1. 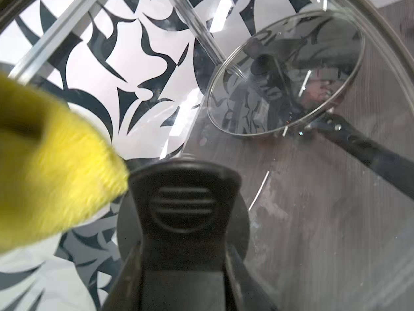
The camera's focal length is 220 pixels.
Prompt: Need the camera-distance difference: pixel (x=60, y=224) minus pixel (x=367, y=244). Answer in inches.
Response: -9.7 inches

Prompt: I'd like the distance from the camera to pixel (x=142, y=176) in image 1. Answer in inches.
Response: 2.9 inches

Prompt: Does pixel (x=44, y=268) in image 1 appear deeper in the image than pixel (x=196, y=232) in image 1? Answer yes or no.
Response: yes

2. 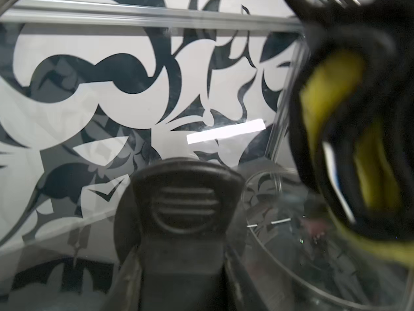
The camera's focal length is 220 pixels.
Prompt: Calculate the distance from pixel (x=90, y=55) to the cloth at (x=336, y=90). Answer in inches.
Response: 15.9 inches

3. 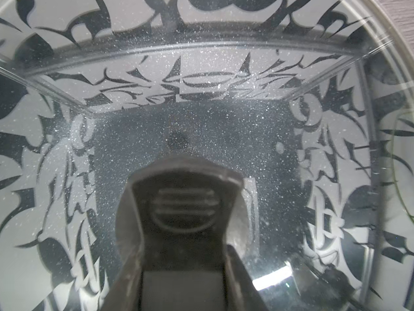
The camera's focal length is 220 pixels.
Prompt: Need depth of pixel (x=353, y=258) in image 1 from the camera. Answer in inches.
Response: 12.9 inches

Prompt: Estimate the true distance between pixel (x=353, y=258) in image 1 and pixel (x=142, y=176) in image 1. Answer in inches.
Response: 13.7 inches

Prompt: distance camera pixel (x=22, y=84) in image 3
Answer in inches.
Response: 4.3 inches

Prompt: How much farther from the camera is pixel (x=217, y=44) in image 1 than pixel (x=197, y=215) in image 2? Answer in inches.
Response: 26.2 inches

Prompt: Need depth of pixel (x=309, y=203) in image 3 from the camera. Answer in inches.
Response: 6.5 inches

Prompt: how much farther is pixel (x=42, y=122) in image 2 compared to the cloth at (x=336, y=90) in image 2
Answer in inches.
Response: 10.8 inches

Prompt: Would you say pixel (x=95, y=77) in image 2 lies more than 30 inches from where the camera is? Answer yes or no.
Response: no

